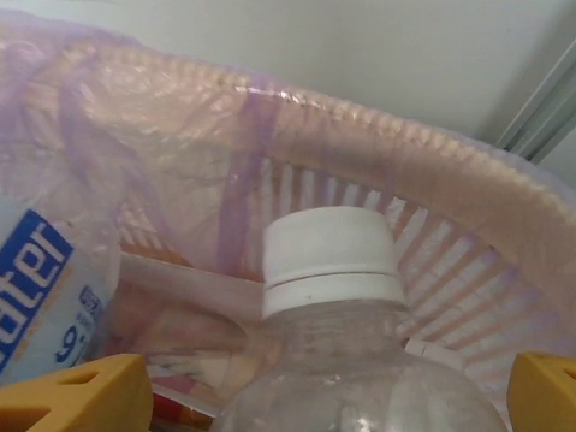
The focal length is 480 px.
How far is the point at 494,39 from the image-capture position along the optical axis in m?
0.37

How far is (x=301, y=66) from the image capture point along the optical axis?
15.60 inches

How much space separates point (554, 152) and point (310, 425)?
1.543 ft

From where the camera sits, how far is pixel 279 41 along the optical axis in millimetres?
372

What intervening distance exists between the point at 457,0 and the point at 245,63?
0.567 ft

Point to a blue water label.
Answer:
(7,301)

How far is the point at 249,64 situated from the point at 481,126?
0.808 ft

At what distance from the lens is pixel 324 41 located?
37.2 cm

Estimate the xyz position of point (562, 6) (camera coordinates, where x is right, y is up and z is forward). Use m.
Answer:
(0.209, 0.160, 0.339)

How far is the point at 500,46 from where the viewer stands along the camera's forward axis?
0.38m

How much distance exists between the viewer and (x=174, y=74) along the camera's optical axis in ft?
0.35

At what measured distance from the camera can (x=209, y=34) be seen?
0.37 meters

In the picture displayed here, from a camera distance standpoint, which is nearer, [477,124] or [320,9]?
[320,9]

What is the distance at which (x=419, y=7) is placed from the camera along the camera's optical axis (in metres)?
0.34

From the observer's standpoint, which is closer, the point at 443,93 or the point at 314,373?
the point at 314,373

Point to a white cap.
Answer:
(331, 278)

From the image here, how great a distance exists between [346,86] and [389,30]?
6.8 centimetres

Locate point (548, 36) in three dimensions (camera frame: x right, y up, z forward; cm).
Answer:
(21.3, 14.7, 36.5)
